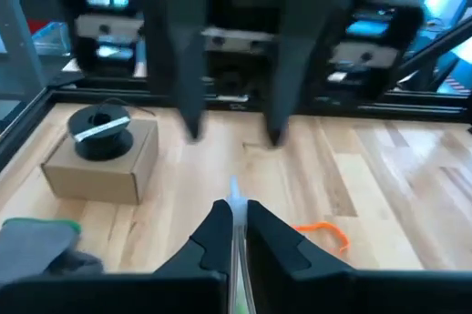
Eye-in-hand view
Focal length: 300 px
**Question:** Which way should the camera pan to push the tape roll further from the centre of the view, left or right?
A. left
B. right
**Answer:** B

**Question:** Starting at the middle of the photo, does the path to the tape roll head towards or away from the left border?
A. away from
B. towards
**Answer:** B

